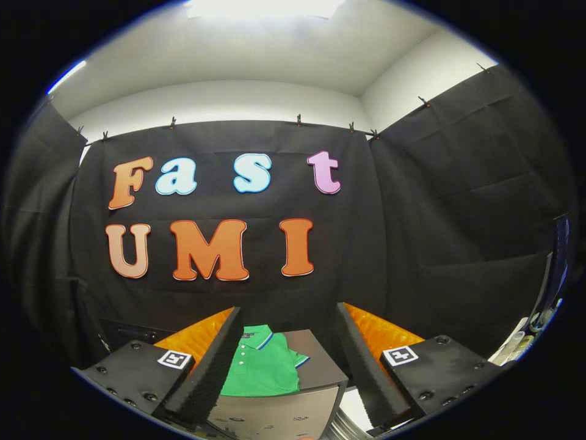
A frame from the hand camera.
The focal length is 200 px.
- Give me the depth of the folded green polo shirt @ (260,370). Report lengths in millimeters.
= 328
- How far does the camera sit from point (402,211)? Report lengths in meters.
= 1.183
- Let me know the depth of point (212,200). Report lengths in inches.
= 39.6
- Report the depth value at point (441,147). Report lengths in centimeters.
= 94.0
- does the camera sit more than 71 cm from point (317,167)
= Yep.
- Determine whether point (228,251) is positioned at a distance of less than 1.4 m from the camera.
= Yep.
